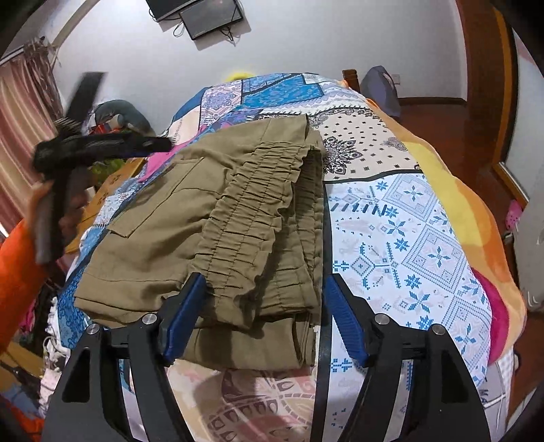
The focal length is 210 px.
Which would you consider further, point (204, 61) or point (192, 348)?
point (204, 61)

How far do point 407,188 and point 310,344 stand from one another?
0.180 meters

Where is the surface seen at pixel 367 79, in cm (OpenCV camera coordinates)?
(76.0, -109.1, 114.3)

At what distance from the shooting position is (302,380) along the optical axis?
0.324ft

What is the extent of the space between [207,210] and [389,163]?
210 millimetres

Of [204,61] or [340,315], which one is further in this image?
[204,61]

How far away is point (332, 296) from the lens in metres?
0.101

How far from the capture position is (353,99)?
360 millimetres

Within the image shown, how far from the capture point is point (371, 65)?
3.696 ft

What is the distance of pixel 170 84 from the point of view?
1.287 metres

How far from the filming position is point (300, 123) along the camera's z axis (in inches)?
11.08

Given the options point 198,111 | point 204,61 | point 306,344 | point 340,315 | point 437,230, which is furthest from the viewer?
point 204,61

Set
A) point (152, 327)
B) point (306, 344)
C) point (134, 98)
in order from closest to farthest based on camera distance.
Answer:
point (152, 327) → point (306, 344) → point (134, 98)

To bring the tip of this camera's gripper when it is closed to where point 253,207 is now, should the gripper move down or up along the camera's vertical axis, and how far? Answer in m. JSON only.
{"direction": "up", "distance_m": 0.049}

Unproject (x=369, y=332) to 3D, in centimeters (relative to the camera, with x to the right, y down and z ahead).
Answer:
(4.0, 4.1, 6.6)

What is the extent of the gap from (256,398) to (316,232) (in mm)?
127

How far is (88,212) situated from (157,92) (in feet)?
3.996

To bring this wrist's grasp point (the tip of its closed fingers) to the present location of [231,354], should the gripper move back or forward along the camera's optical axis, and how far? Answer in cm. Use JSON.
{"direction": "back", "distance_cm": 2.2}

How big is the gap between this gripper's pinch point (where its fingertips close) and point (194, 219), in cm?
7.4

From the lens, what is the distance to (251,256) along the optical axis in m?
0.126

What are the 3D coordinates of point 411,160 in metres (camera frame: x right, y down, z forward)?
(0.179, -0.080, 0.203)

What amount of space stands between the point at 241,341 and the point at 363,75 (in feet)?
6.023

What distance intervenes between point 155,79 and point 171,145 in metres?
1.674

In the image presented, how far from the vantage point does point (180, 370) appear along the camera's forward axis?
4.26 inches

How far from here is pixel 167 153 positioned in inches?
24.16

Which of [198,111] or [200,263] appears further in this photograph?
[198,111]

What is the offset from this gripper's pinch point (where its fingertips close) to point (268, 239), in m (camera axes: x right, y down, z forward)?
(0.001, -0.027, 0.003)
